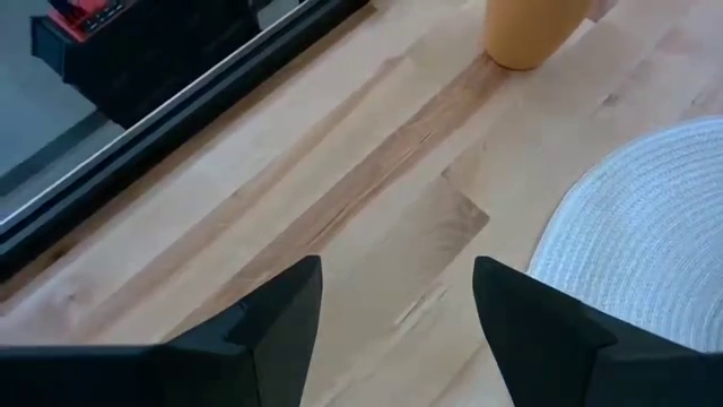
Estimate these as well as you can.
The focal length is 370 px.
camera to the spot at 79,86 distance pls
(in inches) Roughly is fine. Say it as you would aloud. Answer: Thirty-five inches.
Who's farther from the camera here, the spot at 33,68 or the spot at 2,265? Answer: The spot at 33,68.
Find the distance between the spot at 612,148 and the camera. (in inches) Roughly is fine. Say it as you would aloud. Answer: Ten inches.
I need to know which of the spot at 228,277 and the spot at 480,293 is farther from the camera. Answer: The spot at 228,277.
